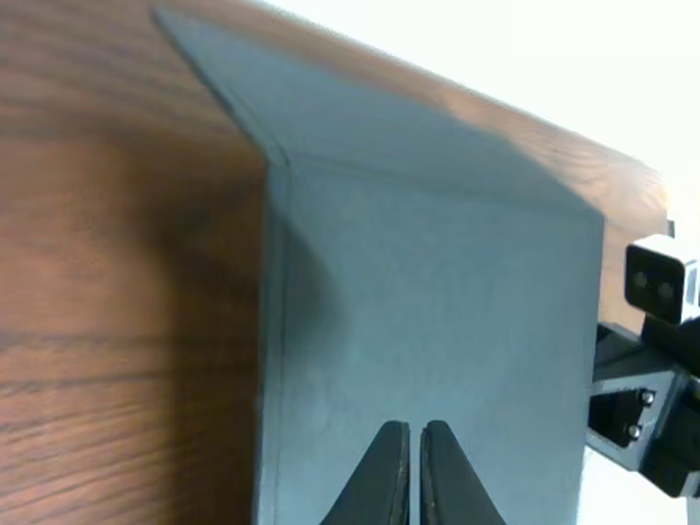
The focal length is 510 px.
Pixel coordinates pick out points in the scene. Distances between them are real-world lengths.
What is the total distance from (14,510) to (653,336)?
0.312 meters

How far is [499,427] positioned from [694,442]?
0.400 feet

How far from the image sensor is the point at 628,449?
0.261 metres

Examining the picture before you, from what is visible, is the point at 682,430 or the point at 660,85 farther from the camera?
the point at 660,85

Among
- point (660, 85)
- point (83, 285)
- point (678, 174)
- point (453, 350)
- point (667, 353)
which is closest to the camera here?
point (83, 285)

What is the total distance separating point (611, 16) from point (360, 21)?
0.588 feet

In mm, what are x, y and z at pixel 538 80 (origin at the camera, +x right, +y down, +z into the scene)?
(153, -148, 397)

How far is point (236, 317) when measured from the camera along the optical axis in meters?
0.222

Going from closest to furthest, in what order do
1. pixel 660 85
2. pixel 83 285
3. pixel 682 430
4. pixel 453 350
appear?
pixel 83 285, pixel 453 350, pixel 682 430, pixel 660 85

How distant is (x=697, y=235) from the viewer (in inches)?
40.99

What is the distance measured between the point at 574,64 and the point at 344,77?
215 millimetres

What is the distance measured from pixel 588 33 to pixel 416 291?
0.840ft

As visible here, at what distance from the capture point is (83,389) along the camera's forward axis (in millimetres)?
180

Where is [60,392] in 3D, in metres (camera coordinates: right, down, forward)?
(-0.093, 0.042, 0.175)

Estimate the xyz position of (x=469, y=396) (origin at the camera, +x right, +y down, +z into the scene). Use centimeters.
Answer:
(5.3, 5.9, 21.8)

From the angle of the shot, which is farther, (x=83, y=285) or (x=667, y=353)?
(x=667, y=353)

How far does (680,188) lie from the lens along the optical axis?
0.929m

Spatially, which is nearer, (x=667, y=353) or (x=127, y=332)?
(x=127, y=332)

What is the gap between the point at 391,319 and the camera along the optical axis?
0.205 metres

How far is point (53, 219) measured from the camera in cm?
17.7

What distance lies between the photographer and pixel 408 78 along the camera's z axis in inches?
12.54

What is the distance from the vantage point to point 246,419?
0.728 ft

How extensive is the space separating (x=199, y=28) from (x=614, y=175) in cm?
57.1
